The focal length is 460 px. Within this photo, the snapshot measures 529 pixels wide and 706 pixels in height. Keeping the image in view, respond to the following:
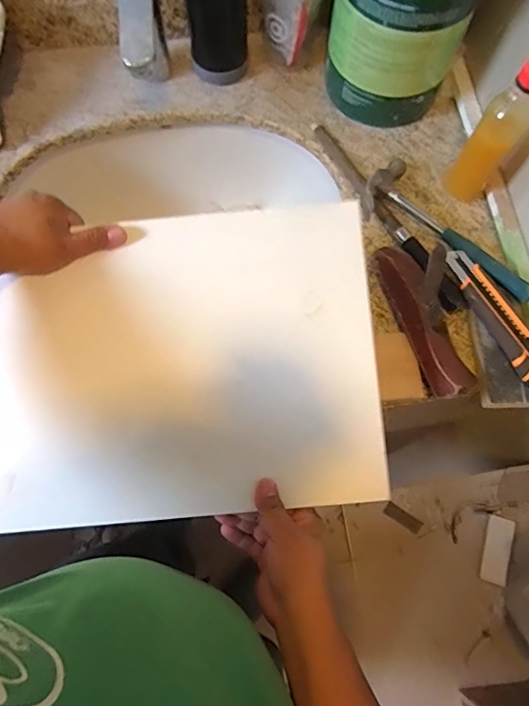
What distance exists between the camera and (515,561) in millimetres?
1311

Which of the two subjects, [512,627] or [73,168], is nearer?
[73,168]

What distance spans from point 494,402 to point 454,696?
1097 millimetres

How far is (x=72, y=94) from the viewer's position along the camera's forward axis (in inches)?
27.25

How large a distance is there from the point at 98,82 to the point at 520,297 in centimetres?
63.7

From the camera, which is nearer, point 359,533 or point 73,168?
point 73,168

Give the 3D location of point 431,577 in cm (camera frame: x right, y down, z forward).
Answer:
(48.2, 64.6, 129.5)

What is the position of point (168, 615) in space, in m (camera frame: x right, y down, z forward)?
(-0.066, 0.179, 0.309)

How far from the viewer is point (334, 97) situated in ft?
2.175

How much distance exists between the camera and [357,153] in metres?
0.652

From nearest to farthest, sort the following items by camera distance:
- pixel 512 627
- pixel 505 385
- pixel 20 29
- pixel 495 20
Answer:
pixel 505 385
pixel 495 20
pixel 20 29
pixel 512 627

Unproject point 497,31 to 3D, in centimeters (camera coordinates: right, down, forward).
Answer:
(29.3, -40.3, 60.0)

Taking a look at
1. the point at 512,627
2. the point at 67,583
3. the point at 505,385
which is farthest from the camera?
the point at 512,627

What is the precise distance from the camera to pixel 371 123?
659 millimetres

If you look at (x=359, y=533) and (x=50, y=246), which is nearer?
(x=50, y=246)

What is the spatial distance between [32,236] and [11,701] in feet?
1.202

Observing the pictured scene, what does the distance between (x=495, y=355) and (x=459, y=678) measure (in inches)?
43.41

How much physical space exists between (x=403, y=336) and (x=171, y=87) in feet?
1.599

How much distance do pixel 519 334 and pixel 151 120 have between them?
0.566 meters

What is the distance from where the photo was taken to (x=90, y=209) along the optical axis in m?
0.685

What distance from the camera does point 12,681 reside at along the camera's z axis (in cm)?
21.3

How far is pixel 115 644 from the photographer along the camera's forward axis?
0.262 m

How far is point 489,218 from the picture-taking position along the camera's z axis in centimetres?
61.9
